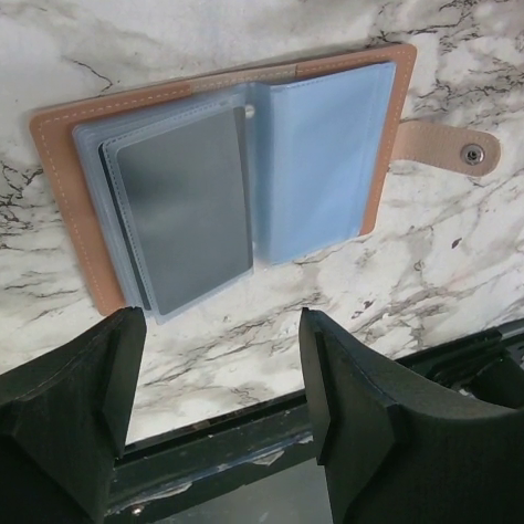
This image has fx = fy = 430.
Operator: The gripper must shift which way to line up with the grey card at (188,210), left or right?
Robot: Left.
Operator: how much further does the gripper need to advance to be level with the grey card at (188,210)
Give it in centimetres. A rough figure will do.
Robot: 5 centimetres.
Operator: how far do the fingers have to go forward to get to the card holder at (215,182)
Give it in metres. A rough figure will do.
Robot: 0.06 metres.
